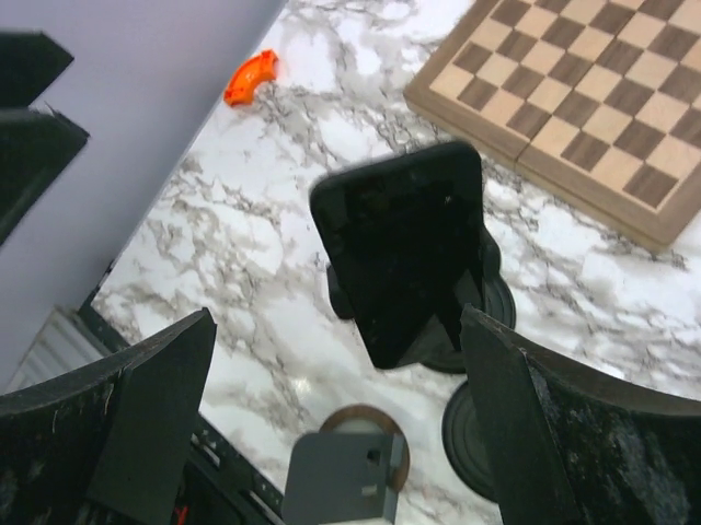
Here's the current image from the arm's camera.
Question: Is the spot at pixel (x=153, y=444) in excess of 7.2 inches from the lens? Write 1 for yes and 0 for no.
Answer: 0

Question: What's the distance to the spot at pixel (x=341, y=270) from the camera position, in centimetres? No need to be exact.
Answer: 21

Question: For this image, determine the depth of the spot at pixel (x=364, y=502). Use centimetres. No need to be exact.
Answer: 34

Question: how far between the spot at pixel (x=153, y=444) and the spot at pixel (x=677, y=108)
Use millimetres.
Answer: 453

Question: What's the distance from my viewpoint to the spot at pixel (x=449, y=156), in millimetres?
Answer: 178

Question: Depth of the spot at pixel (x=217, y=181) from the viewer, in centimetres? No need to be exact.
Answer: 54

